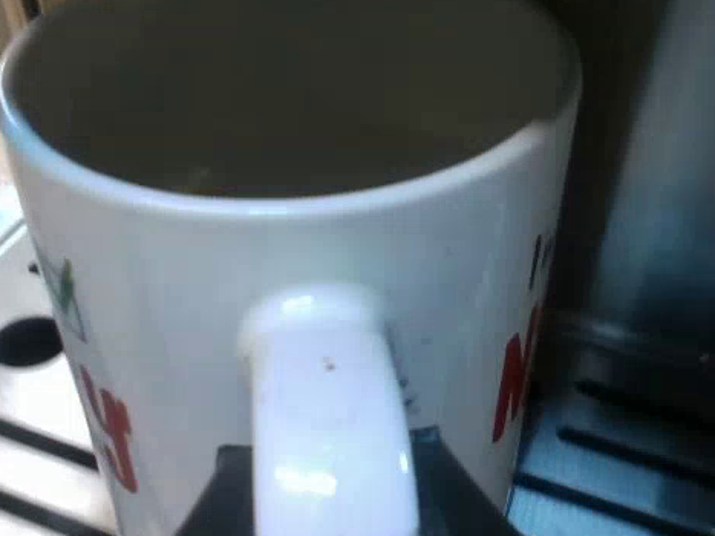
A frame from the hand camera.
Question: What depth does the camera see the handle located at <325, 423> at, in mm? No need to be exact. Answer in JSON.
Answer: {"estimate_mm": 95}

Question: Which of the two, the spot at pixel <481, 34> or the spot at pixel <403, 357>, is further from the camera? Answer in JSON.
Answer: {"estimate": "spot at pixel <481, 34>"}

Question: Which one is farther, camera-wise: the spot at pixel <228, 251> or the spot at pixel <219, 109>? Answer in JSON.
Answer: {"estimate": "spot at pixel <219, 109>"}

Question: Checking: how far is the spot at pixel <91, 205> from my camera right now, in mm? No need to be exact. Answer in JSON.
Answer: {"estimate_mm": 113}

Question: Range to the spot at pixel <310, 86>, in mm? No need to be exact. Answer in JSON.
Answer: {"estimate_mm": 172}

Question: Looking at this photo, what's the depth of the spot at pixel <207, 288>, in mm? No need to be exact. Answer in JSON.
Answer: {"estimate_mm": 113}

Question: Distance from the handle located at <325, 423> to the spot at pixel <219, 109>, in mm? No need to be exact. Answer in JSON.
Answer: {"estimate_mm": 90}

